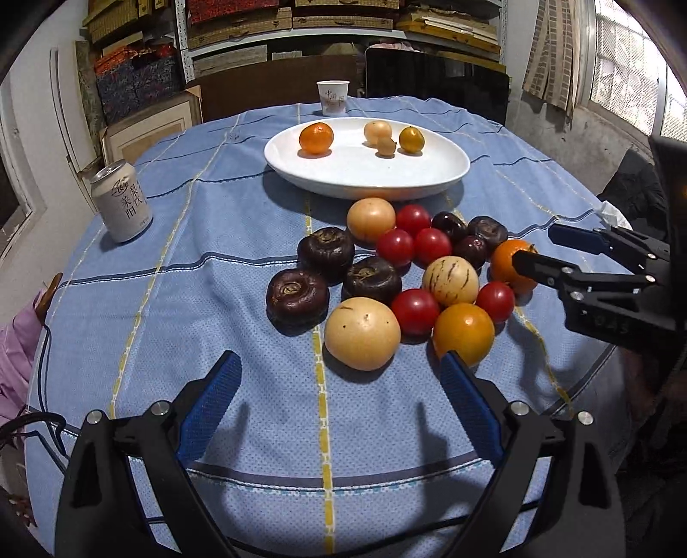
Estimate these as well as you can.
For the spot at [317, 479] versus the spot at [207, 141], closer to the camera is the spot at [317, 479].
The spot at [490, 107] lies at a distance from the spot at [317, 479] of about 195.1 centimeters.
The spot at [207, 141] and the spot at [385, 282] sit about 51.2 centimeters from each other.
The real-world distance between the spot at [146, 204] and the spot at [426, 310] is approximately 32.4 centimeters.
In terms of distance to the camera, between the spot at [146, 204] and the spot at [490, 107] the larger belongs to the spot at [490, 107].
The estimated depth of the spot at [208, 231] from the camera is 23.3 centimeters.
